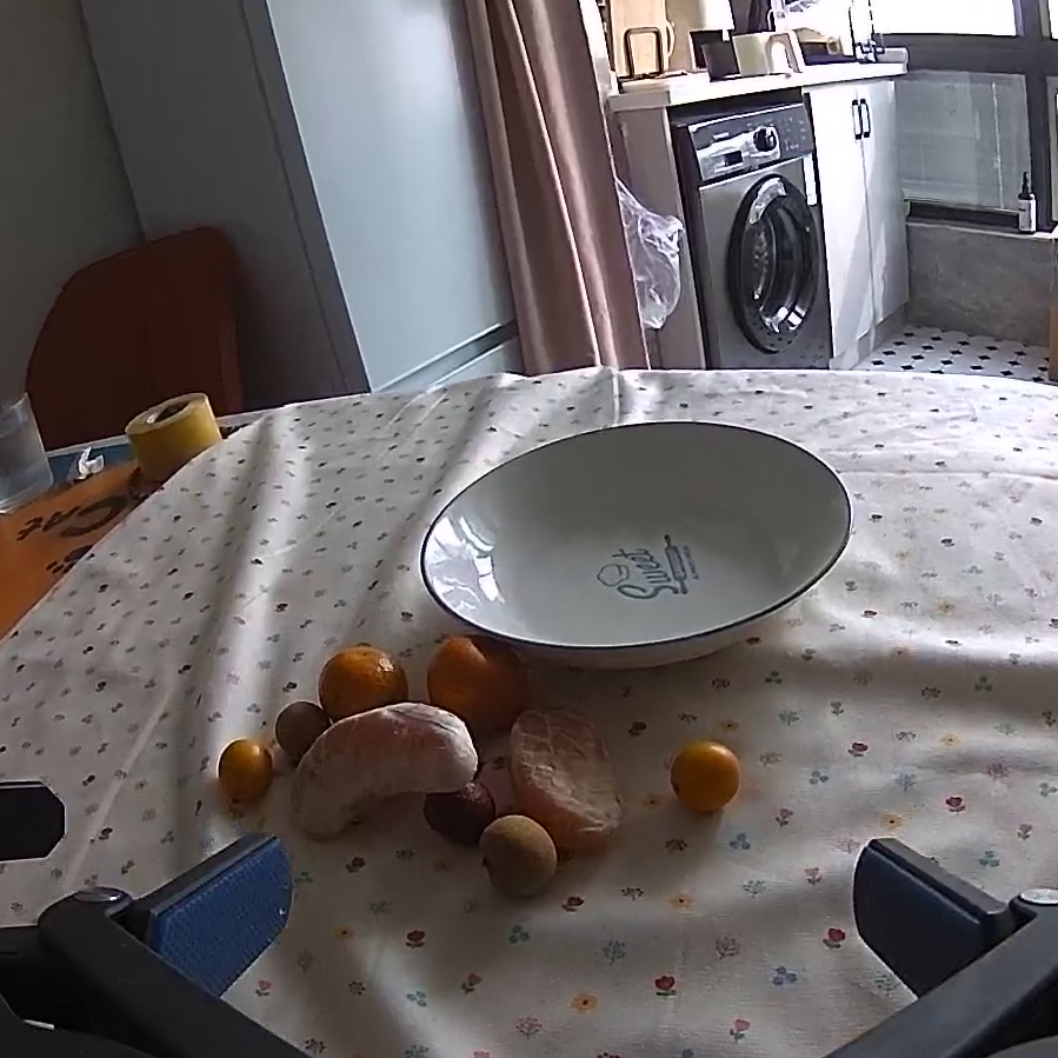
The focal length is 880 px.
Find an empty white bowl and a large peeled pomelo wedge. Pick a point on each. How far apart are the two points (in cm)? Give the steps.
Empty white bowl: at (710, 498), depth ≈ 47.2 cm
Large peeled pomelo wedge: at (380, 763), depth ≈ 32.4 cm
Offset in the image plane ≈ 19.2 cm
Depth offset = 47.2 - 32.4 = 14.8 cm
Total distance = √(offset in the image plane² + depth offset²) = √(19.2² + 14.8²) = 24.2 cm
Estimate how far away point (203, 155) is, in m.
1.121
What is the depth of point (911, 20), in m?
2.211
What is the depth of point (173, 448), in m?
0.692
